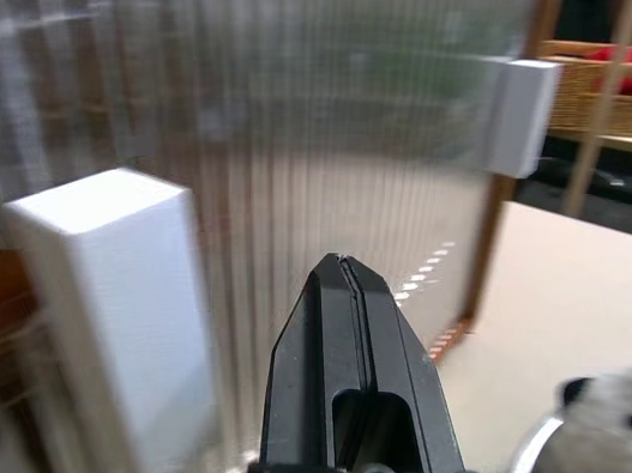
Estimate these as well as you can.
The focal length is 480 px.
### What's the z-distance of point <339, 304> from the camera?
1: 6 inches
2: 3 inches
2

### Checking: how far is point <278, 345> from my camera right now?
1: 5 inches
2: 3 inches
3: 1 inch
4: 2 inches
2

### What's the range from the camera to point <108, 174>? I need it in inches. A rough figure will do.
3 inches

### How much is the distance from point <278, 345> to point <432, 258>?
1: 6 inches
2: 3 inches
1

### Which has the larger distance to the camera, point <385, 370> or point <432, 258>?
1: point <385, 370>
2: point <432, 258>
2

